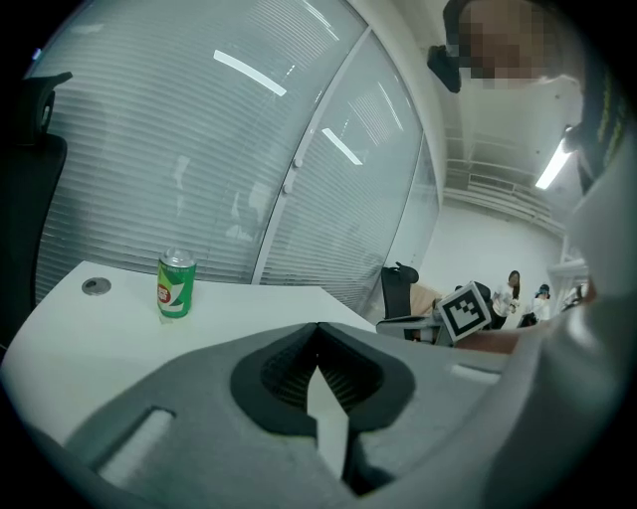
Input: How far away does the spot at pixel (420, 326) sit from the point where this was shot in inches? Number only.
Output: 8
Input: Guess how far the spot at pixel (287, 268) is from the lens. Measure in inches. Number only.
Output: 24
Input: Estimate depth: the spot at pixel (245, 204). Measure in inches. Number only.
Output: 17
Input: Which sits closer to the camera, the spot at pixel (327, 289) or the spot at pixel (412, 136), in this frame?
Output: spot at pixel (327, 289)
